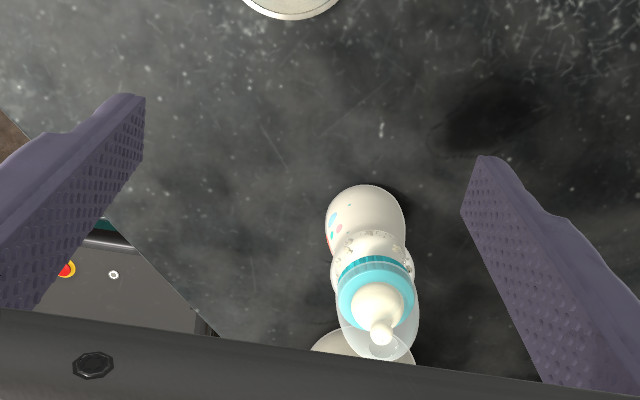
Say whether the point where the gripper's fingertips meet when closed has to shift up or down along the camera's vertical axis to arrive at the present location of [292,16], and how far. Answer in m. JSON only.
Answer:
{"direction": "up", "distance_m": 0.097}

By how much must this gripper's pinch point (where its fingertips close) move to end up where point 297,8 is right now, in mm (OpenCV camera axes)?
(-10, -100, 139)

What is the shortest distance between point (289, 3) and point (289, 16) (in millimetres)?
10

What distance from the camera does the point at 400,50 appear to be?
37.0 cm

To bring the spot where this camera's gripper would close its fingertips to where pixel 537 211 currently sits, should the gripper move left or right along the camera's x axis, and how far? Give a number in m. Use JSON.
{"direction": "right", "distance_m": 0.067}

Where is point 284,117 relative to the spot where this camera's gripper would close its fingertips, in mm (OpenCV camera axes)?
(-20, -40, 181)

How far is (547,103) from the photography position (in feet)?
1.265

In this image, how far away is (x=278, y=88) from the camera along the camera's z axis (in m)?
0.380

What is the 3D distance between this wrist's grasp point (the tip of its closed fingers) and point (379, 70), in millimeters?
186

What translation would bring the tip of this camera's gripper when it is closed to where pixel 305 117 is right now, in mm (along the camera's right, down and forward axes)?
(-6, -40, 181)

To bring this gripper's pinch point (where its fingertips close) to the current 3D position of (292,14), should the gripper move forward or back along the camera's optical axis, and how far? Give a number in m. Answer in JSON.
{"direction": "forward", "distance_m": 0.143}

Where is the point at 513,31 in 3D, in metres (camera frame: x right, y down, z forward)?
(0.123, -0.107, 0.365)

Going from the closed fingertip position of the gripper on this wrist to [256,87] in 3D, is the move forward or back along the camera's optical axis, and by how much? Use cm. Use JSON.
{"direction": "forward", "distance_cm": 17.2}

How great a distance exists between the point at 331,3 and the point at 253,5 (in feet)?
0.155

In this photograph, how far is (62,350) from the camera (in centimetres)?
7.1

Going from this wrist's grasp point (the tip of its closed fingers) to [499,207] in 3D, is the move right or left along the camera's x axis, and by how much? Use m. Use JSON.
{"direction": "right", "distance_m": 0.059}

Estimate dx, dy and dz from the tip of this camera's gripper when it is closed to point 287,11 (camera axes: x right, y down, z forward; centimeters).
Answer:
(-1.6, -9.8, 14.1)

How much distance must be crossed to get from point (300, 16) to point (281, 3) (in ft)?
0.049

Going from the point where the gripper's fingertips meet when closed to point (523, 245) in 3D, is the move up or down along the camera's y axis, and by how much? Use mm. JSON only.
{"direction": "down", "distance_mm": 28}

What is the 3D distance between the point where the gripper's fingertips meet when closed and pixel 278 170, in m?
0.200
